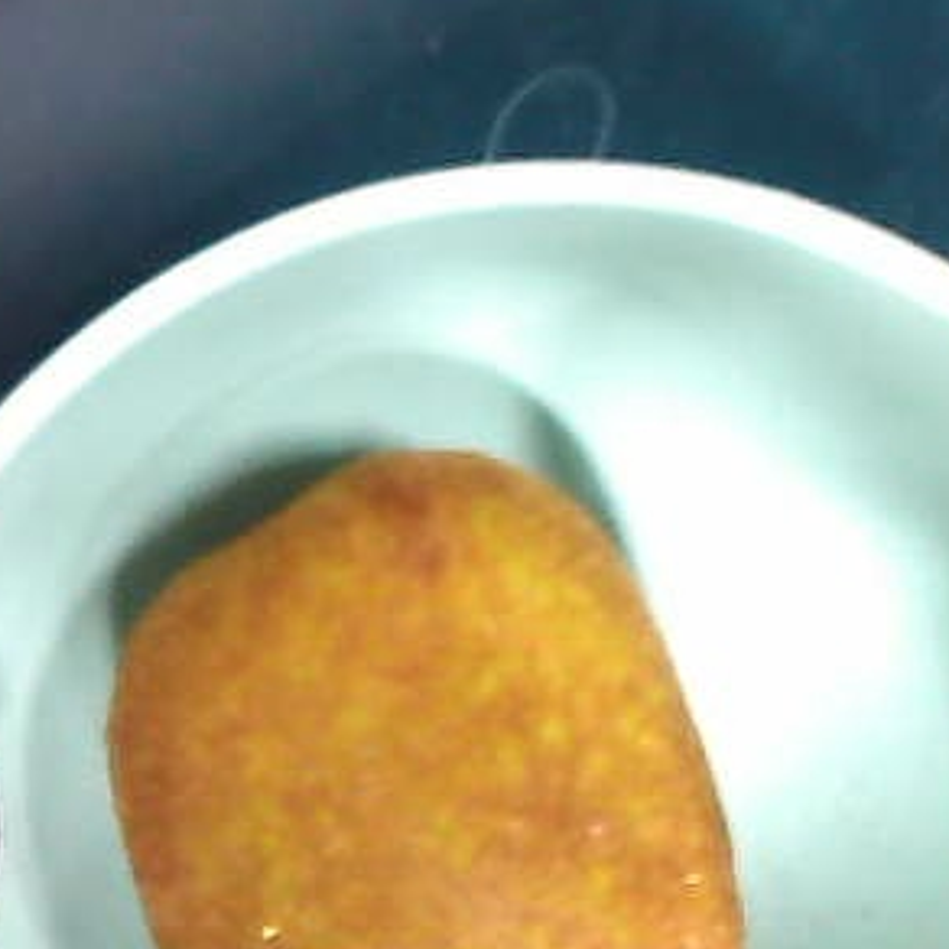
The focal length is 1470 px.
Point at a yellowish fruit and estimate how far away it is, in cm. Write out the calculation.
Position in the image: (430, 833)
Edges: (151, 925), (700, 742)
Apparent size = √((700 − 151)² + (925 − 742)²) = 579 px
True size ≈ 5.3 cm
Depth = focal length × true size ÷ apparent size = 1470 × 5.3 ÷ 579 = 13.5 cm
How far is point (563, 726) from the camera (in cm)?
13.4
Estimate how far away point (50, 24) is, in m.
0.175
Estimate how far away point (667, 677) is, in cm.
14.5
